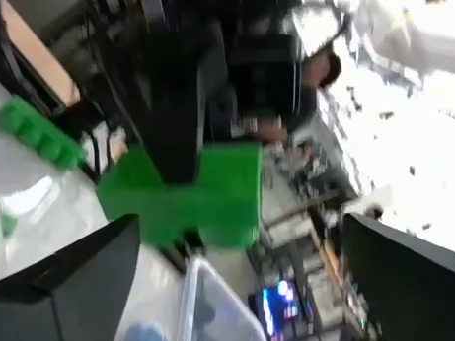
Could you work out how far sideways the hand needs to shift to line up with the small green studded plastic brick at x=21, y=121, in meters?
Around 0.259m left.
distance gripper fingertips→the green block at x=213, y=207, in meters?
approx 0.016m
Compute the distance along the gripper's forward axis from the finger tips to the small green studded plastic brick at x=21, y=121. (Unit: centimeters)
Close to 33.5cm.
